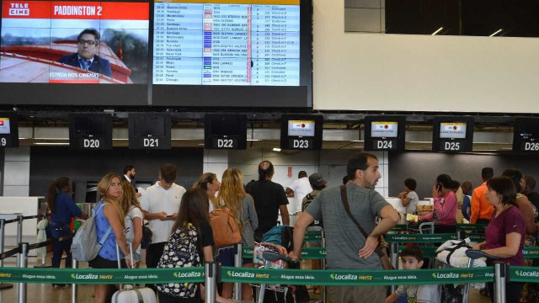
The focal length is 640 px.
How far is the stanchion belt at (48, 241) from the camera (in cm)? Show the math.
Edges: (28, 249), (74, 234)
True span ≈ 40.4 cm
Apparent span = √((74 - 28)² + (249 - 234)²) = 48 px
Distance from the camera = focal length × true span / apparent span = 640 × 40.4 / 48 = 538.7 cm
